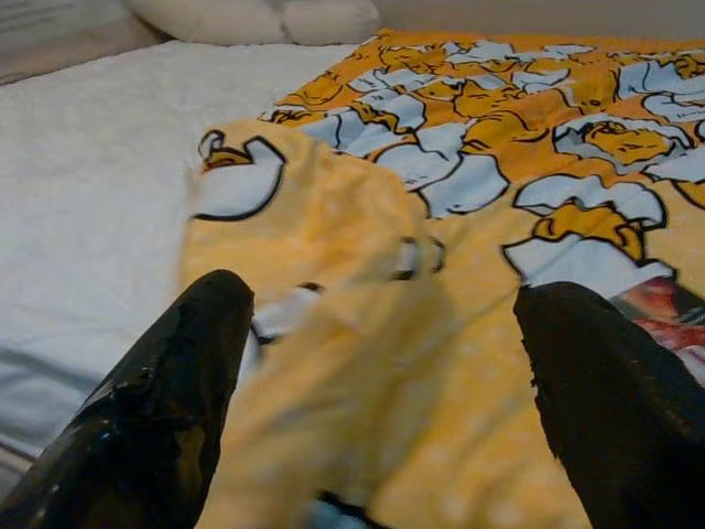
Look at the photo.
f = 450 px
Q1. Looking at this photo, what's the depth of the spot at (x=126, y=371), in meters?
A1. approximately 0.063 m

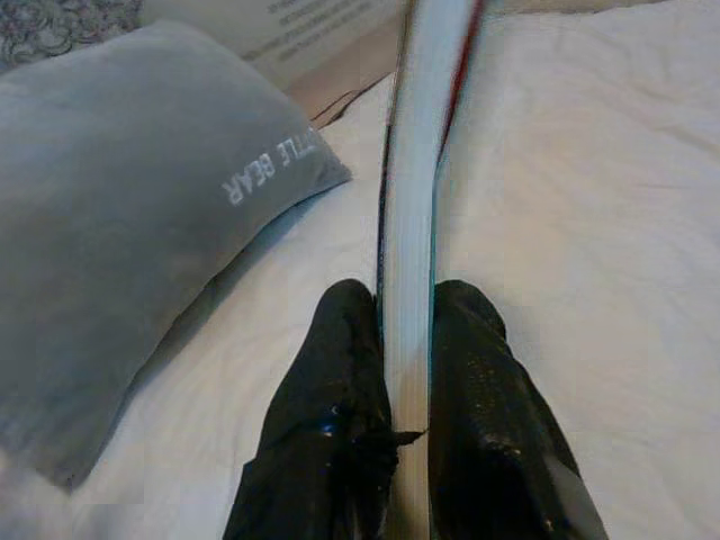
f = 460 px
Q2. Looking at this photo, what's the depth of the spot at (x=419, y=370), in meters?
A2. approximately 0.074 m

